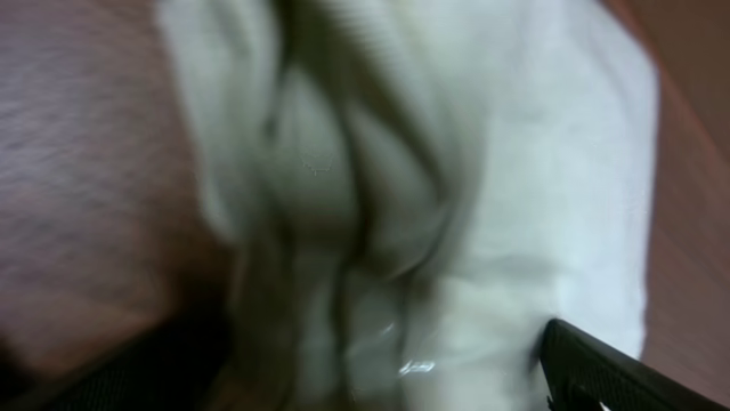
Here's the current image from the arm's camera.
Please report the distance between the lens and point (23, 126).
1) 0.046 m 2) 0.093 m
2
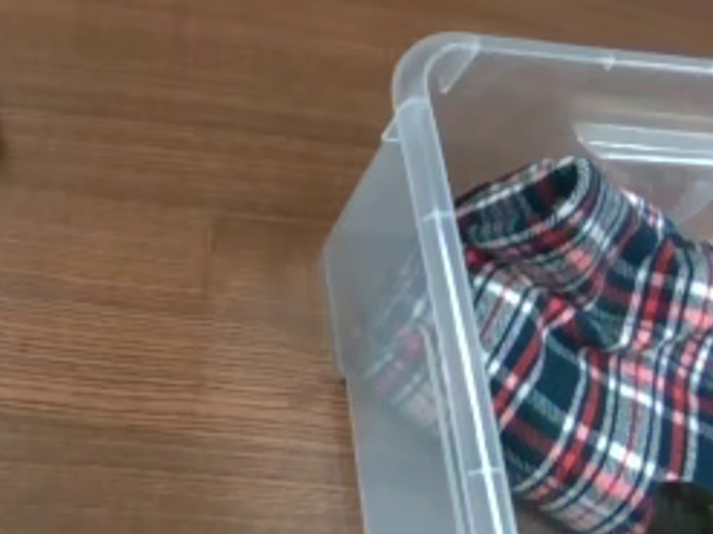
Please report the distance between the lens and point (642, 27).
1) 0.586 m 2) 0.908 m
1
